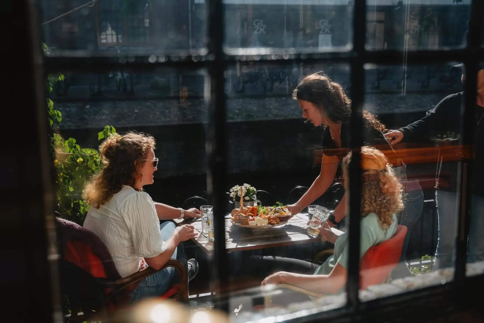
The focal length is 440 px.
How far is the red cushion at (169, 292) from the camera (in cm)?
242.2
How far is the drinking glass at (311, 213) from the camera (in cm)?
289.1
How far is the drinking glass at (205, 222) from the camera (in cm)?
282.2
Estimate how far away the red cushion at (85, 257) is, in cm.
200.2
